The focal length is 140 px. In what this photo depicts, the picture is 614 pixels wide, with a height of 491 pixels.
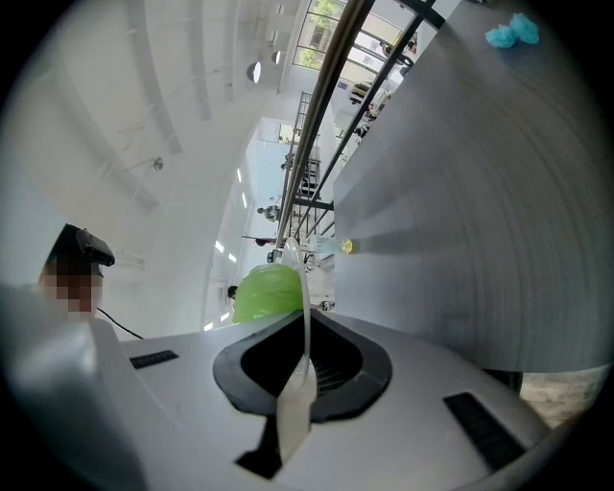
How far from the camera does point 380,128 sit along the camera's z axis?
1.453 ft

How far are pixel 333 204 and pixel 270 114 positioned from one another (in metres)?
5.12

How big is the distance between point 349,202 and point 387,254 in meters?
0.35

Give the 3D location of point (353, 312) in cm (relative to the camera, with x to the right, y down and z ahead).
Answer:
(17.8, 27.0, 51.1)

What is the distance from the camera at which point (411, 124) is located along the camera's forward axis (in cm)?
30.2

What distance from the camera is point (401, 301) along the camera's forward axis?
0.32 m

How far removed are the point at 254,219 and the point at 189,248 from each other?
269.7cm

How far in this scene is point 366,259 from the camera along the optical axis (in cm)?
49.5

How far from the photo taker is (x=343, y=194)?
2.378ft

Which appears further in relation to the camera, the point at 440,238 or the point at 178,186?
the point at 178,186

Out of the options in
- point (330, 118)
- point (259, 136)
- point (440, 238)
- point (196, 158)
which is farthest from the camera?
point (259, 136)

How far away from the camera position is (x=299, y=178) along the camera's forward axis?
99.0 centimetres

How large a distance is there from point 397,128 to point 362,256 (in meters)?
0.46

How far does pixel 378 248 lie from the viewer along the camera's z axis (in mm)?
438

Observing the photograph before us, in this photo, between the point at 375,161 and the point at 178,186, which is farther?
the point at 178,186

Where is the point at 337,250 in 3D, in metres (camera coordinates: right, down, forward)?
(0.123, 0.036, 0.584)

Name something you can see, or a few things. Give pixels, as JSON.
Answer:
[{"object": "cabbage", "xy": [267, 292]}]

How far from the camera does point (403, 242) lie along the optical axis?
1.120ft
